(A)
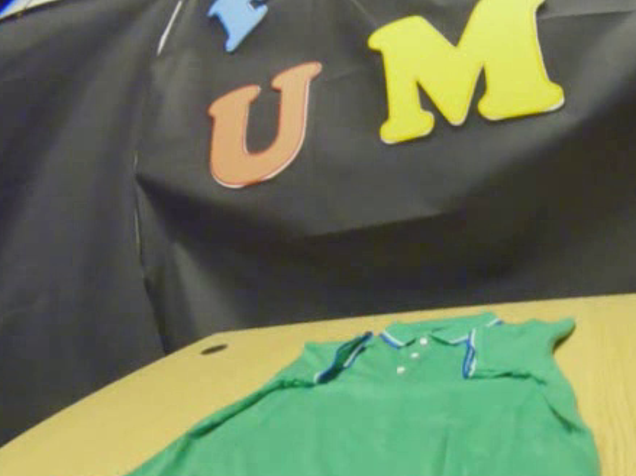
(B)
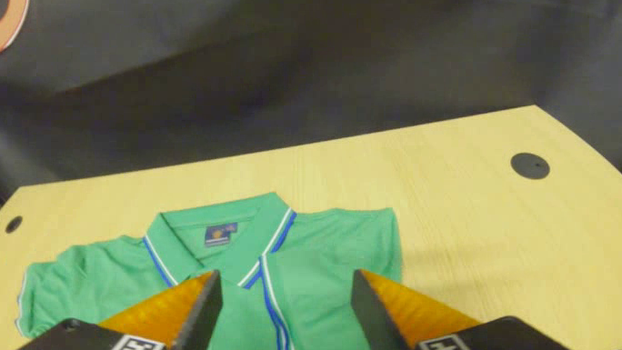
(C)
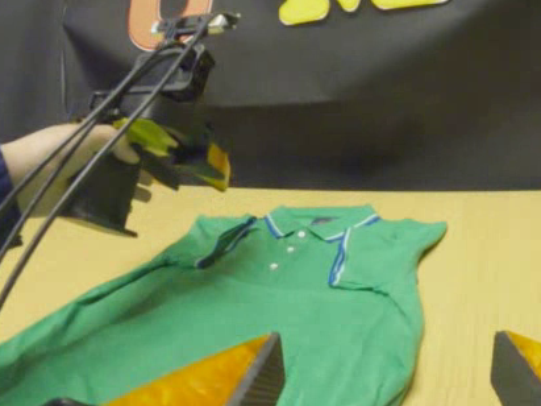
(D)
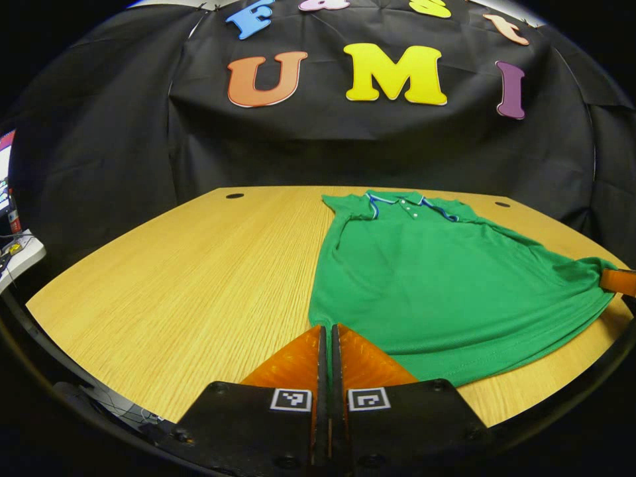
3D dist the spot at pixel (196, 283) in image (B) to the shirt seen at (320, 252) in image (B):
5.7 in
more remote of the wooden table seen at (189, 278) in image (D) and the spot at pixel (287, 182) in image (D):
The spot at pixel (287, 182) in image (D)
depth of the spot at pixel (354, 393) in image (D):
2.4 in
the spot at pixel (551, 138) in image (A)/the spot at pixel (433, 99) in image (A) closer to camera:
The spot at pixel (551, 138) in image (A)
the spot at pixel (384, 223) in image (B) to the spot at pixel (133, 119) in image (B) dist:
16.6 in
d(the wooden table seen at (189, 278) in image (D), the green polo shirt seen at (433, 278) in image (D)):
11.5 in
